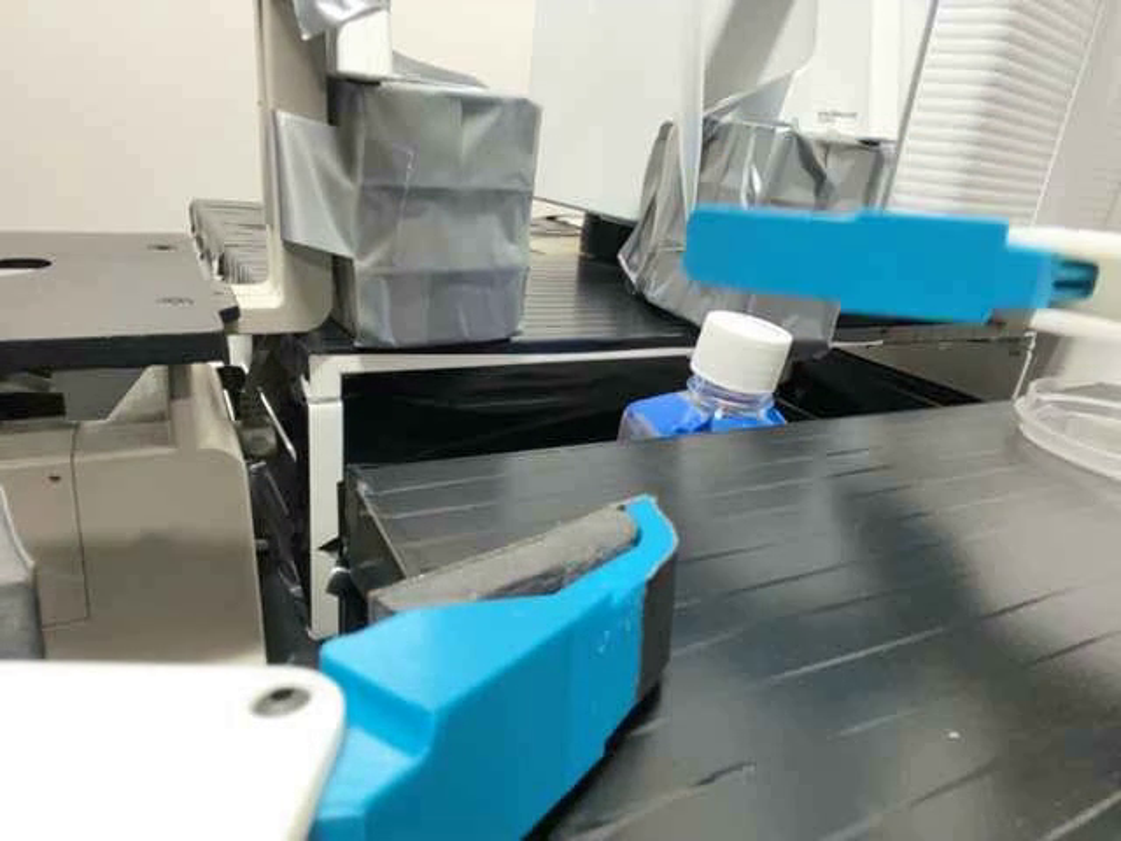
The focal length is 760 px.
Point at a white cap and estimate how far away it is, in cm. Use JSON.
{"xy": [741, 351], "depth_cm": 32.6}
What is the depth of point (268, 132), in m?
0.32
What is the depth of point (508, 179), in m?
0.35
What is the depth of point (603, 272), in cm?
61.3
